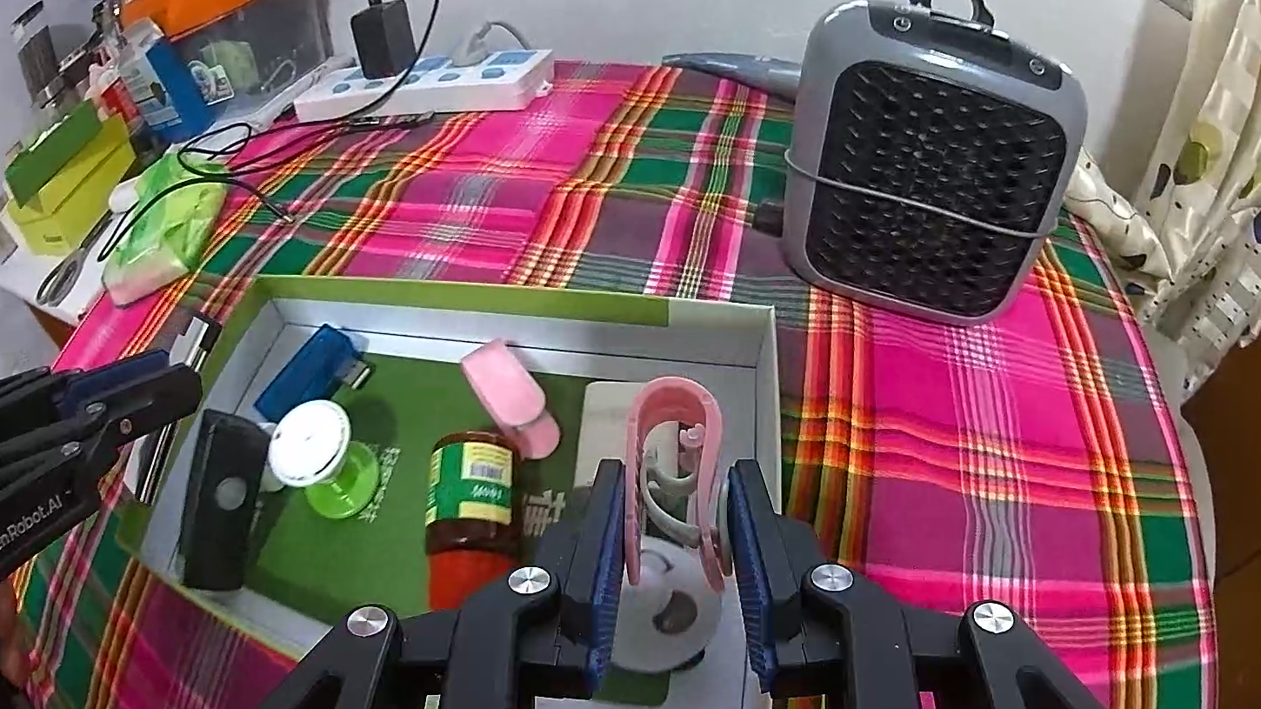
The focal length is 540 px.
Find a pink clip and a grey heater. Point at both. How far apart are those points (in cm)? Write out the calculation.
Pink clip: at (509, 392), depth ≈ 17.4 cm
Grey heater: at (934, 150), depth ≈ 16.9 cm
Offset in the image plane ≈ 17.4 cm
Depth offset = 17.4 − 16.9 = 0.5 cm
Straight-line distance = √(offset in the image plane² + depth offset²) = √(17.4² + 0.5²) = 17.4 cm
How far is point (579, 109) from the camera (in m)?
0.369
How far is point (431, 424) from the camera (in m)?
0.191
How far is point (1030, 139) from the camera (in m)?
0.150
